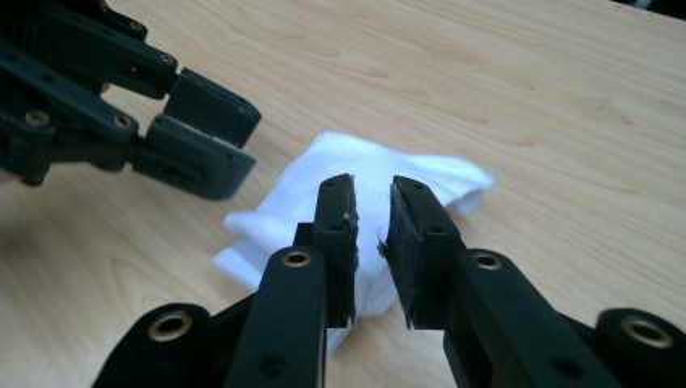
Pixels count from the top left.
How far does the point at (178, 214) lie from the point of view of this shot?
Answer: ~0.205 m
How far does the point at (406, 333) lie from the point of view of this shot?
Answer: ~0.162 m
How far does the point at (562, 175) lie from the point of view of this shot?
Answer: ~0.216 m
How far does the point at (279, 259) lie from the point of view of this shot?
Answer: ~0.066 m
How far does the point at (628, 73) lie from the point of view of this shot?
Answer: ~0.275 m
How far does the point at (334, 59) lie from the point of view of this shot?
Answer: ~0.294 m
